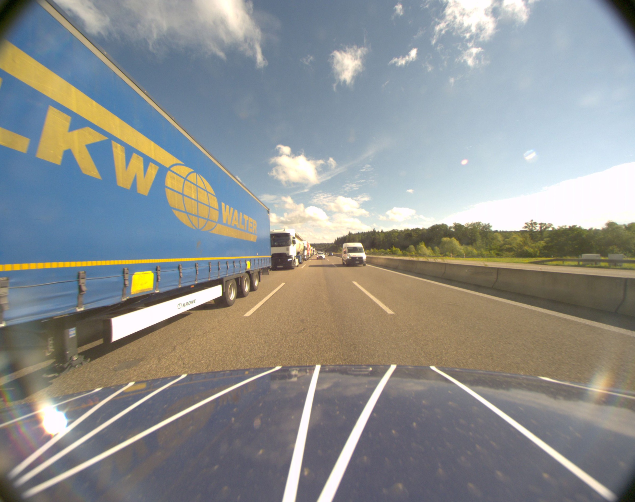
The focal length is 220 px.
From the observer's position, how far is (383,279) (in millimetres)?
12641

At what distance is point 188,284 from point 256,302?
11.7 ft

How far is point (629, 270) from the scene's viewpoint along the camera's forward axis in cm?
1548

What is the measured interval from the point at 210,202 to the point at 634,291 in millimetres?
9690

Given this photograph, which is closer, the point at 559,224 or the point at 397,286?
the point at 397,286

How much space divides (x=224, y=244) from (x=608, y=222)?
81425mm

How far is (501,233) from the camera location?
231ft

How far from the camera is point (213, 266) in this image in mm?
5605

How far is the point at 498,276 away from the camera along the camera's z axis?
844 cm

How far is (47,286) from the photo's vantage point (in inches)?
83.7

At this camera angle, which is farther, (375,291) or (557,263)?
(557,263)

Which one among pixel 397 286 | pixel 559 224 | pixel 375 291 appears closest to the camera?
pixel 375 291

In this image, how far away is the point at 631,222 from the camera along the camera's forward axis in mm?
50164

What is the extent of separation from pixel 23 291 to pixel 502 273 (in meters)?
11.3

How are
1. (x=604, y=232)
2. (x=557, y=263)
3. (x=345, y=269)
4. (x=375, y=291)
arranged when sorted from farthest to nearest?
(x=604, y=232), (x=557, y=263), (x=345, y=269), (x=375, y=291)

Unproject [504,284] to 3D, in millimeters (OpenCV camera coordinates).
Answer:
(6758, 1111, 8097)

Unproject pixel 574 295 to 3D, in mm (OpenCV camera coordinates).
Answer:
(6770, 1108, 5902)

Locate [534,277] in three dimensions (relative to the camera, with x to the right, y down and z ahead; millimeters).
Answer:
(6782, 763, 7008)

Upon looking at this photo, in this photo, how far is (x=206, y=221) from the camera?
5.25 meters

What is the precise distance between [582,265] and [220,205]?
3068 centimetres

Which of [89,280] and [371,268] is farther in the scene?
[371,268]

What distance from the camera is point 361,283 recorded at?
1119cm

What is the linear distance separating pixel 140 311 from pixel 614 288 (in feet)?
31.5
